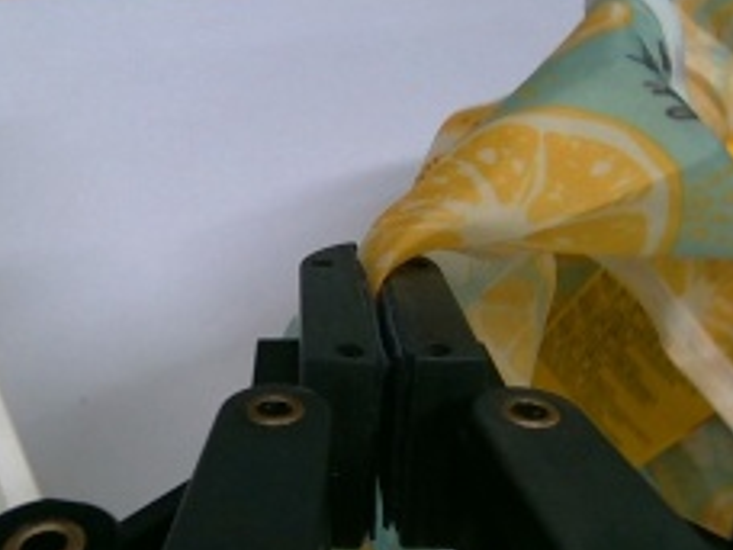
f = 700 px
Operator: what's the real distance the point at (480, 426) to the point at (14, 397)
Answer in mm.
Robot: 151 mm
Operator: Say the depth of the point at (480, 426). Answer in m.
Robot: 0.074 m
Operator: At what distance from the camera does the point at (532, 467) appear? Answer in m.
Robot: 0.067 m
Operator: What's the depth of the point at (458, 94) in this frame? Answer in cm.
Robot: 33.0 cm
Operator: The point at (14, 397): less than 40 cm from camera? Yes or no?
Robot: Yes
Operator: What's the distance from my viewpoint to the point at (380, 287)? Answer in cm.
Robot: 11.0 cm
